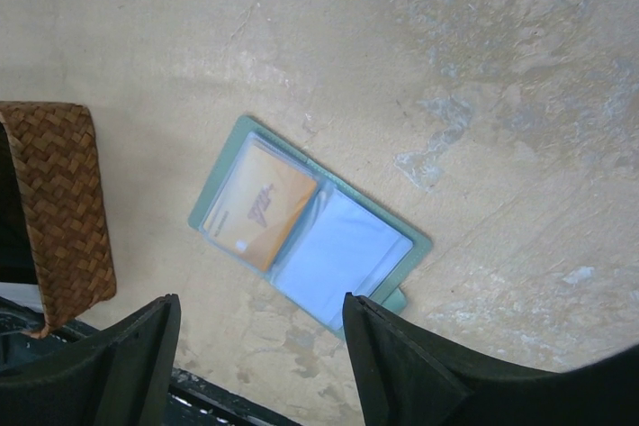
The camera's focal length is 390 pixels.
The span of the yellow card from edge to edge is 58 mm.
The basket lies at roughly 291 mm from the camera.
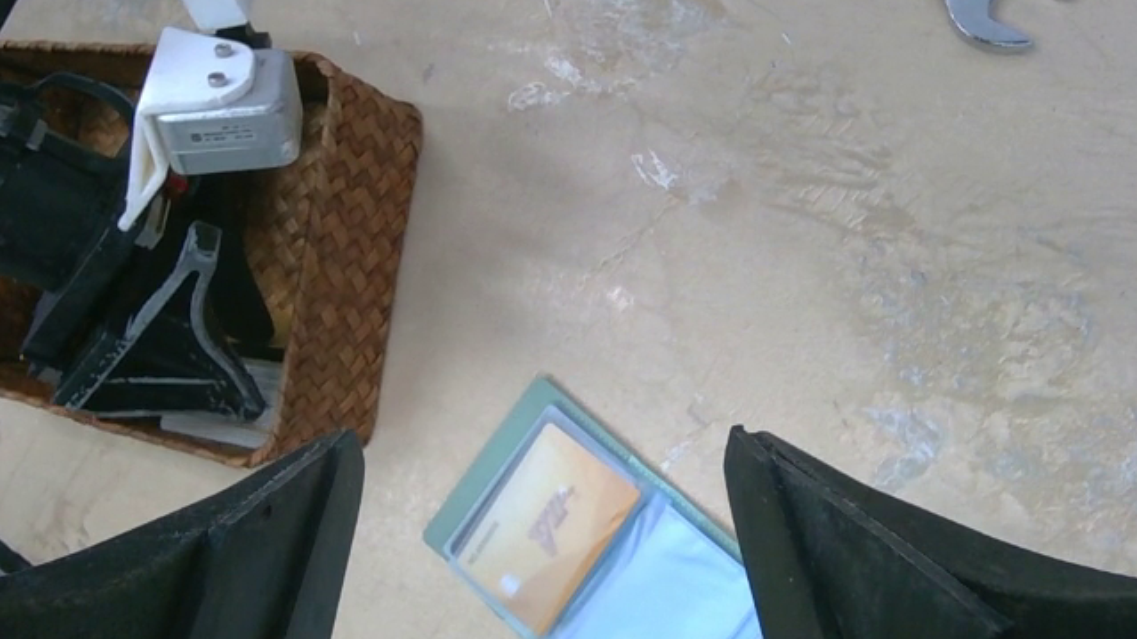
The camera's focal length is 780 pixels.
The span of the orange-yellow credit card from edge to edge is 55 mm.
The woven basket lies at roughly 347 mm from the camera.
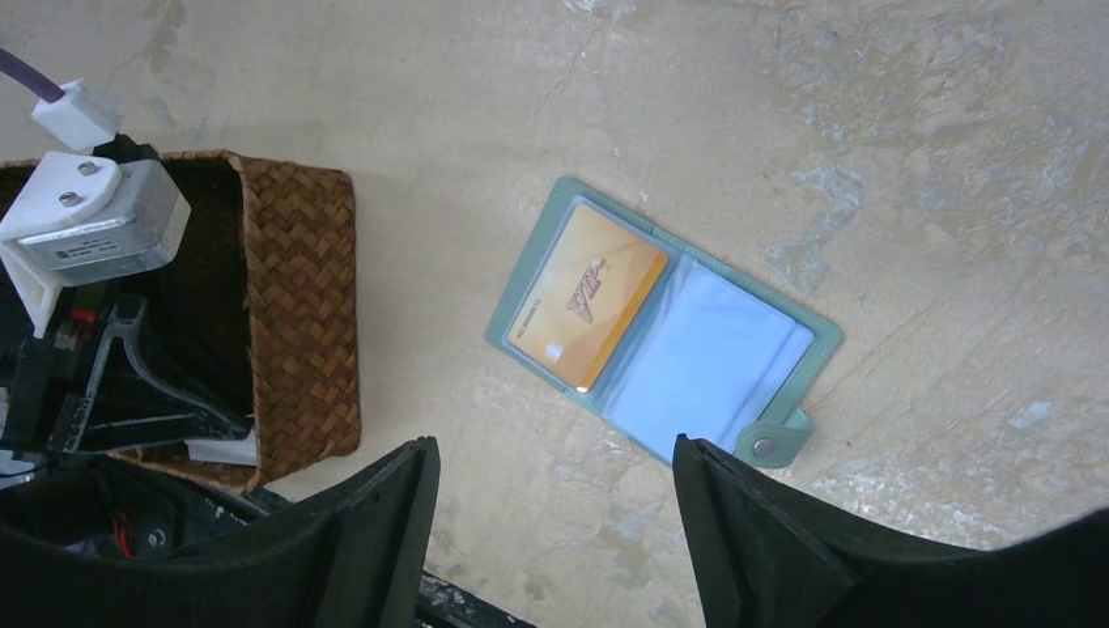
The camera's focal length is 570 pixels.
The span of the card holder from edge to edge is 102 mm.
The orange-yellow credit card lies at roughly 294 mm from the camera.
